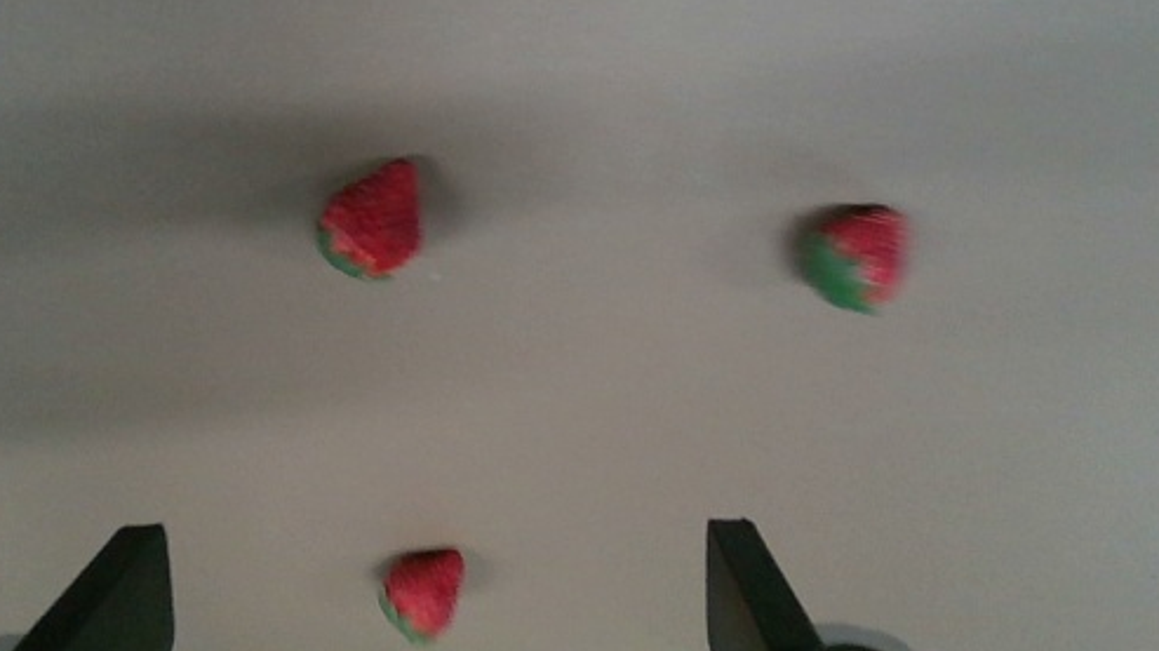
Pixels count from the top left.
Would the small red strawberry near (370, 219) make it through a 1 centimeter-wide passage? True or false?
False.
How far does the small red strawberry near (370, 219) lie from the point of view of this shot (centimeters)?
About 27.8 centimeters from the camera.
